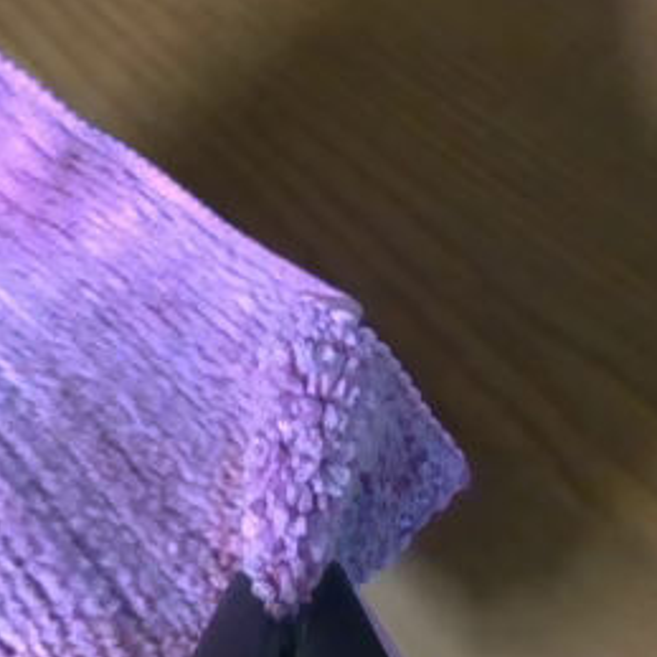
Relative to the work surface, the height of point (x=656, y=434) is 0.0 centimeters.
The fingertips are 25.4 centimeters off the work surface.
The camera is 34.7 centimeters above the work surface.
